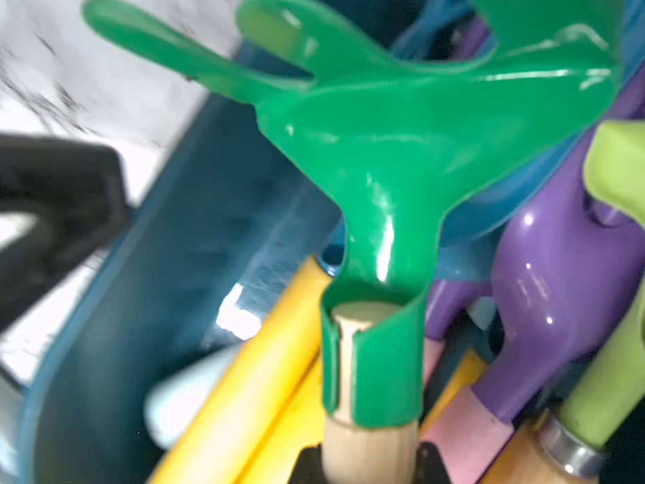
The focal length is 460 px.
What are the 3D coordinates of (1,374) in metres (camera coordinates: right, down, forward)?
(-0.146, 0.056, 0.231)

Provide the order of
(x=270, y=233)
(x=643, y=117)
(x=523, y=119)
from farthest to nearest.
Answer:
(x=270, y=233) > (x=643, y=117) > (x=523, y=119)

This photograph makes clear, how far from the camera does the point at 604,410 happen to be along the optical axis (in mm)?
114

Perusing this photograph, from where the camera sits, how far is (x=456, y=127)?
7.4cm

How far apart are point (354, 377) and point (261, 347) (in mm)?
69

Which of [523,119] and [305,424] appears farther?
[305,424]

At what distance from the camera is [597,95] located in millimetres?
68

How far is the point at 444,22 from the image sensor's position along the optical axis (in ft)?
0.457

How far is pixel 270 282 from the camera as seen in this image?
183 millimetres

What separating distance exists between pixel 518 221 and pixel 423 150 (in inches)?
1.97

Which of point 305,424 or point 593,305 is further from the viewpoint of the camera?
point 305,424

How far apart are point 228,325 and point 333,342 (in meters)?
0.117

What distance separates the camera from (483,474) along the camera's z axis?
0.131 m

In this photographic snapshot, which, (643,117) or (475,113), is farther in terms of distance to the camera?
(643,117)

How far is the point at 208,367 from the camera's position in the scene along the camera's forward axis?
0.169m

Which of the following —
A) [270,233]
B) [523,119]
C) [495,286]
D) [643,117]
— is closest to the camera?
[523,119]

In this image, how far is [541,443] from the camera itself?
12.3 cm

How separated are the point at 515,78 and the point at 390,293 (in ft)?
0.129

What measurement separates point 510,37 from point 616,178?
0.050m

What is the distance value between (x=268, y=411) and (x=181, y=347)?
5.2 cm

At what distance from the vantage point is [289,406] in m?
0.143

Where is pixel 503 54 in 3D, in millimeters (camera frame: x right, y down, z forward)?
(30, -29, 72)

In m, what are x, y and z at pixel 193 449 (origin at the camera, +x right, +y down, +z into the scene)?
(-0.038, 0.058, 0.148)
